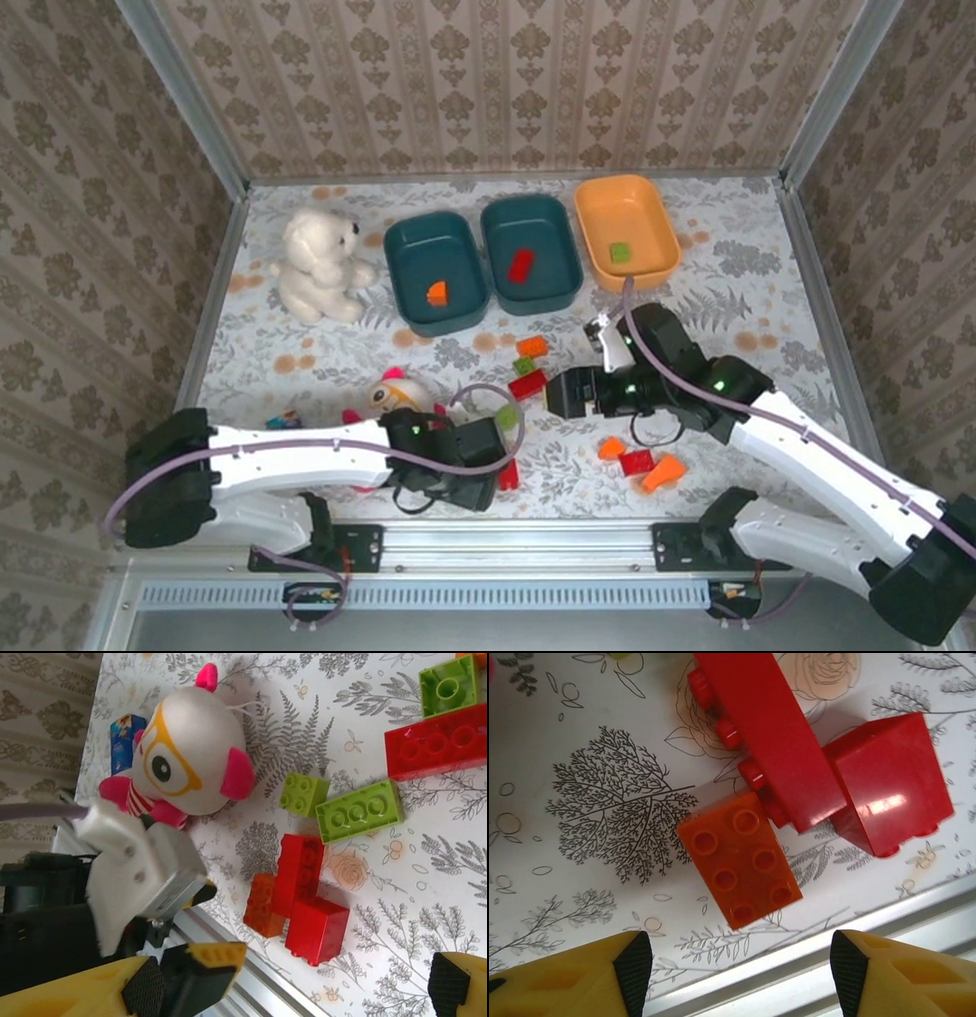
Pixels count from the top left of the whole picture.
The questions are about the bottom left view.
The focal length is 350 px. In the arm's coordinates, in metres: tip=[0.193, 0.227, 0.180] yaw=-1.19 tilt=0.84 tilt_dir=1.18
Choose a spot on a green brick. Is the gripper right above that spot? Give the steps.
Green brick: at (357, 811)
Where the gripper would land: (459, 911)
Gap right in the picture ≈ -0.063 m
Gap up in the picture ≈ 0.072 m
Picture right, in the arm's axes = (cos(yaw), sin(yaw)) = (cos(-1.19), sin(-1.19)) = (0.372, -0.928)
Picture up, in the arm's axes = (-sin(yaw), cos(yaw)) = (0.928, 0.372)
Move = gap right × picture right + gap up × picture up = -0.063 × (0.372, -0.928) + 0.072 × (0.928, 0.372) = (0.043, 0.085) m
Goal = tip + move = (0.193, 0.227) + (0.043, 0.085) = (0.236, 0.312) m
Length of the move = √(0.043² + 0.085²) = 0.095 m
Lined up (within 0.02 m)? 0.095 ≥ 0.02, so no
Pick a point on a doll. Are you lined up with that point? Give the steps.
Doll: at (185, 755)
Where the gripper would land: (459, 911)
Gap right in the picture ≈ -0.181 m
Gap up in the picture ≈ 0.124 m
Picture right, in the arm's axes = (cos(yaw), sin(yaw)) = (cos(-1.19), sin(-1.19)) = (0.372, -0.928)
Picture up, in the arm's axes = (-sin(yaw), cos(yaw)) = (0.928, 0.372)
Move = gap right × picture right + gap up × picture up = -0.181 × (0.372, -0.928) + 0.124 × (0.928, 0.372) = (0.048, 0.214) m
Goal = tip + move = (0.193, 0.227) + (0.048, 0.214) = (0.241, 0.441) m
Length of the move = √(0.048² + 0.214²) = 0.219 m
Lined up (within 0.02 m)? 0.219 ≥ 0.02, so no
